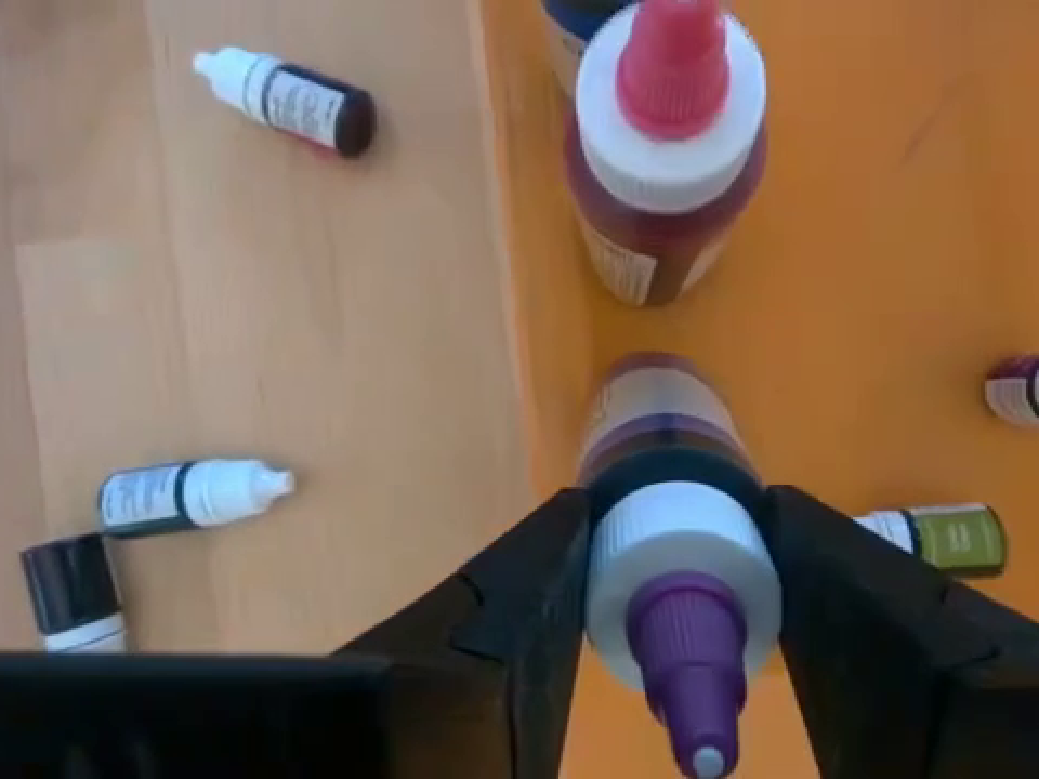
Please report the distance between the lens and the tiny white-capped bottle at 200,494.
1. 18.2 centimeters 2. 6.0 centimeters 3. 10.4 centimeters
1
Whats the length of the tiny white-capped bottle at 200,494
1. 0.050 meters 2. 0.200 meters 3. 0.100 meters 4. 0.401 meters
1
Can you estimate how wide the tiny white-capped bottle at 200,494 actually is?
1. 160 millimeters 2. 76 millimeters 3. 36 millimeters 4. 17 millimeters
4
